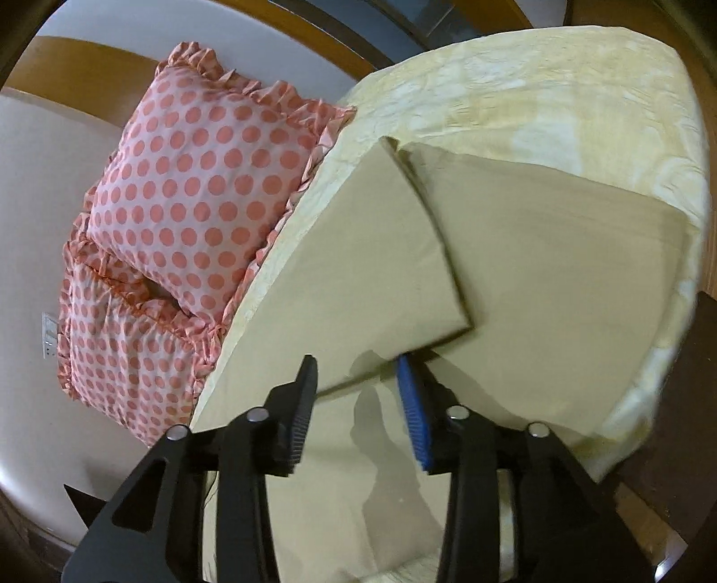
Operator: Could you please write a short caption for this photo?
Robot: A gripper reaches over a partly folded tan cloth on a bed with polka-dot pillows.
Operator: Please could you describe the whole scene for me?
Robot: A dark two-jawed gripper is positioned over a tan cloth with a folded-over section, spread on a bed with a pale yellow patterned cover. Two ruffled pillows with pinkish-red polka dots lie at one side, near a pale wall or headboard with a brown band. The view is tilted, and the edge of the bed and a dark brown area can be seen on the right.
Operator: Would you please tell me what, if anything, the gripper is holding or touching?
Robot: The gripper's jaws are open with nothing held between them, though the tips are close to the cloth below and may be touching it.
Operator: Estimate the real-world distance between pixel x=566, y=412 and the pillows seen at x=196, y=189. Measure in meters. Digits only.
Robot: 0.445
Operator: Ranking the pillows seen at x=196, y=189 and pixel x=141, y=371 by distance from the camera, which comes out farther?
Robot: pixel x=141, y=371
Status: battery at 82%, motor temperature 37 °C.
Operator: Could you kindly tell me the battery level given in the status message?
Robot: The battery is at 82%.
